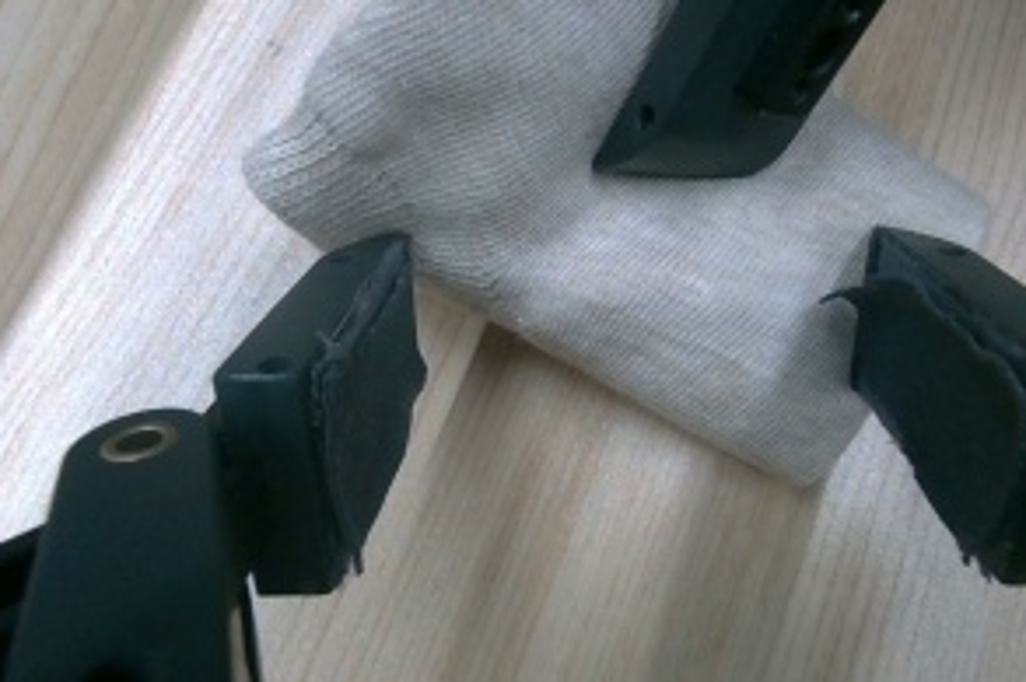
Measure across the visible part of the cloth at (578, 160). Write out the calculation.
Physical span ≈ 7.2 cm
Endpoints: (368, 8), (848, 355)
Span in the image = √((848 − 368)² + (355 − 8)²) = 592 px
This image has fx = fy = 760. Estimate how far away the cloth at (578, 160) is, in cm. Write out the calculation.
Depth = focal length × physical span ÷ span in the image = 760 × 7.2 ÷ 592 = 9.2 cm
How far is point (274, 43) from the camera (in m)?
0.130
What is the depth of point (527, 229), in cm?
10.1
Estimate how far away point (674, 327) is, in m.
0.103
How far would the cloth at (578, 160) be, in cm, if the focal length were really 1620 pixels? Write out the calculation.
Depth = focal length × physical span ÷ span in the image = 1620 × 7.2 ÷ 592 = 19.7 cm
